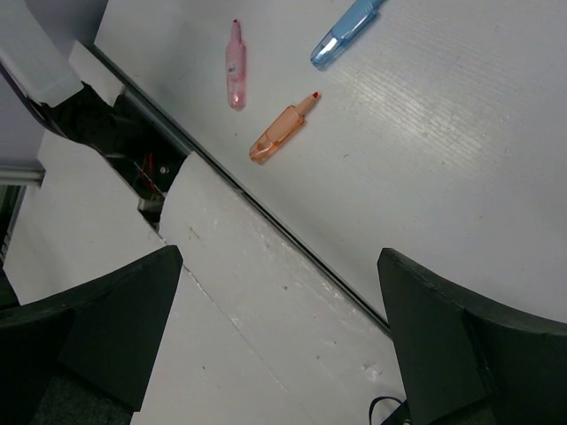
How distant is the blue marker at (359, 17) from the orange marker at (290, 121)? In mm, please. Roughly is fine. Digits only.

130

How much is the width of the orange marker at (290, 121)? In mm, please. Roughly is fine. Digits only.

27

